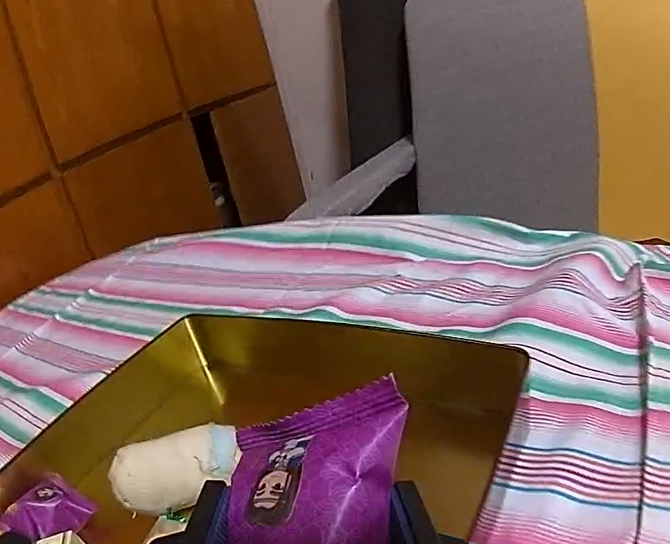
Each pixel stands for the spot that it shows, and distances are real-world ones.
How far is the spot at pixel (265, 251) to the spot at pixel (410, 165)? A rough figure will do. Write numbers in words.
=> Five hundred thirty-one millimetres
What's the depth of the spot at pixel (658, 321) in this frame? A rough figure will do. Write numbers in words.
=> Three hundred nineteen millimetres
How far back is the spot at pixel (102, 44) relative to the spot at pixel (220, 538), as seen by the camera? A rough figure will do. Write numbers in words.
=> Eight hundred twenty millimetres
Measure the straight-line distance from the spot at pixel (102, 44) to the spot at pixel (220, 538). A rough figure will do. Write numbers in words.
=> One thousand eighty-five millimetres
